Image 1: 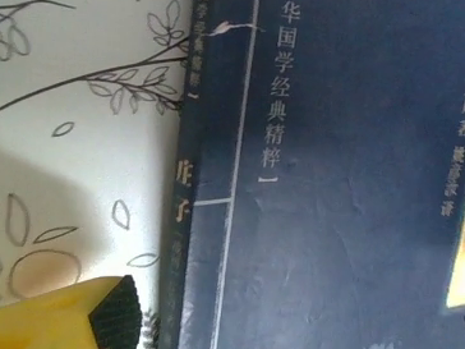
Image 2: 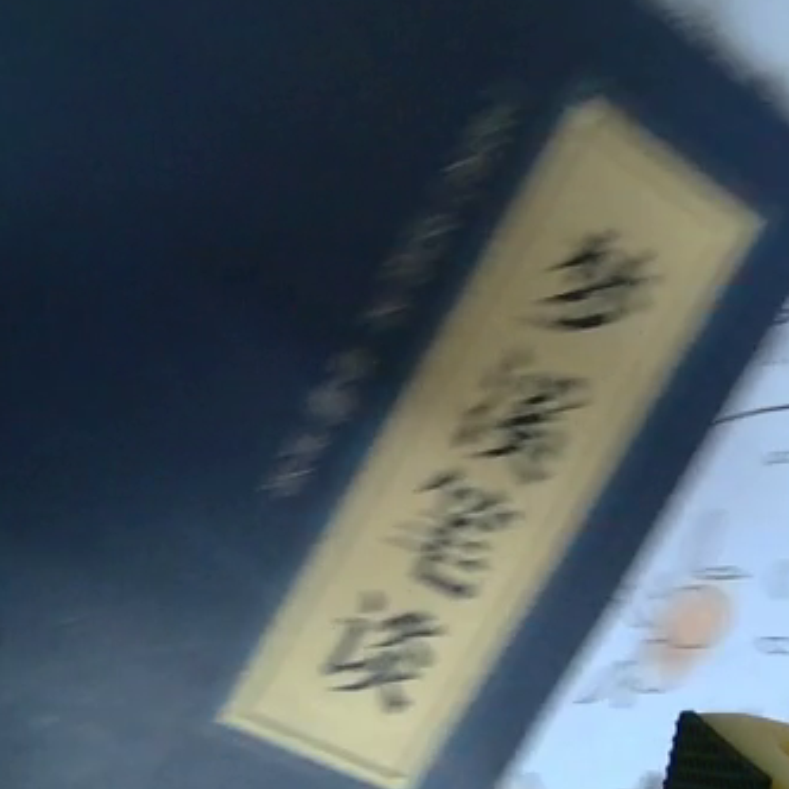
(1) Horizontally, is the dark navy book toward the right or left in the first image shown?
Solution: Right.
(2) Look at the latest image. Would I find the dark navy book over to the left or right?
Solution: Left.
